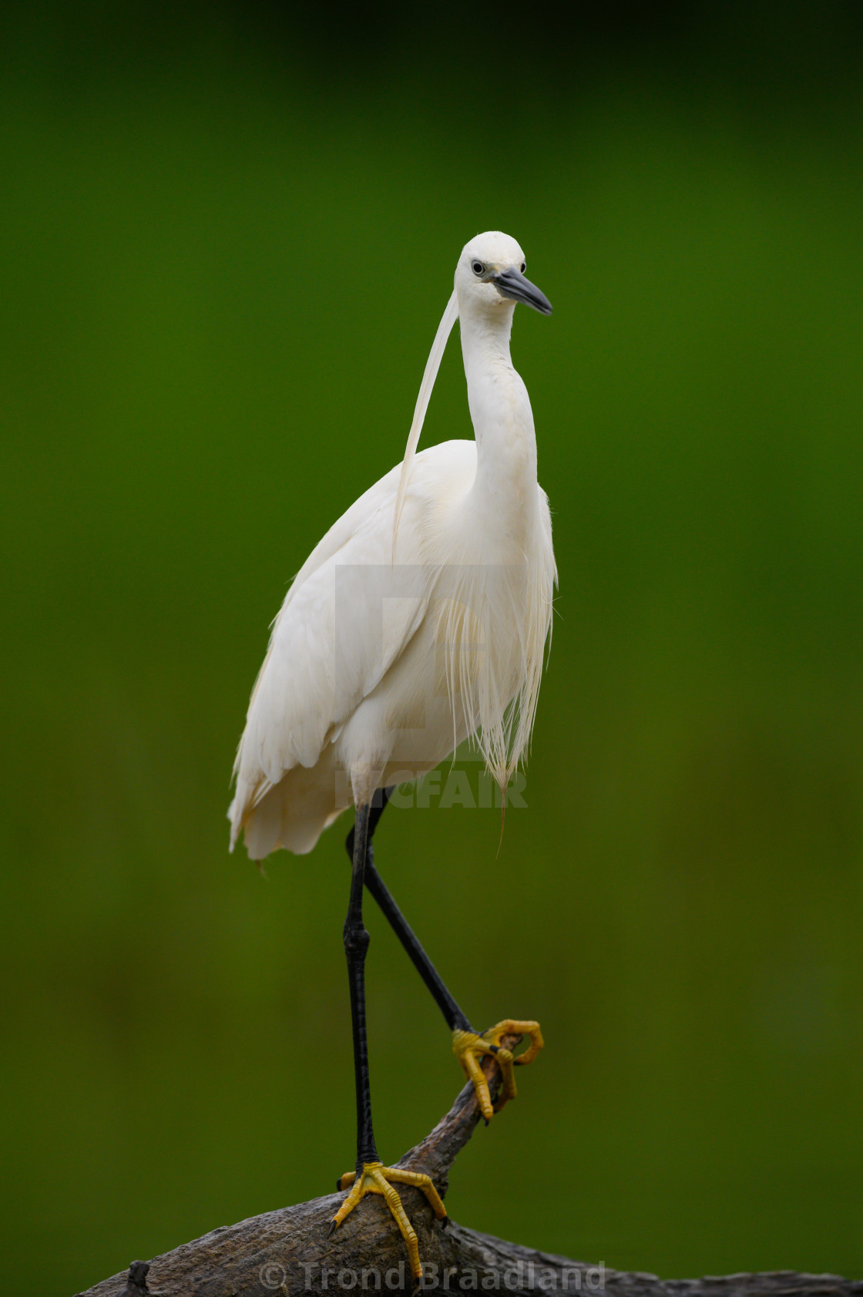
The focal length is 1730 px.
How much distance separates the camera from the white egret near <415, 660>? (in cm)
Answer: Around 84.0 cm.
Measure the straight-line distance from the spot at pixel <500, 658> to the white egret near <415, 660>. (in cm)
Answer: Estimated: 4.2 cm.
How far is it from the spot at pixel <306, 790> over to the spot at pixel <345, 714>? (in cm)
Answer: Around 8.8 cm.
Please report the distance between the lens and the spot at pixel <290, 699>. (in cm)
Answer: I'd say 88.2 cm.
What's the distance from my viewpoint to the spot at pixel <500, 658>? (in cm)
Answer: Depth: 84.5 cm.
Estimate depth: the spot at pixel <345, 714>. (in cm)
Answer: It's about 86.1 cm away.
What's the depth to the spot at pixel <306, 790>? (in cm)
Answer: The depth is 93.4 cm.
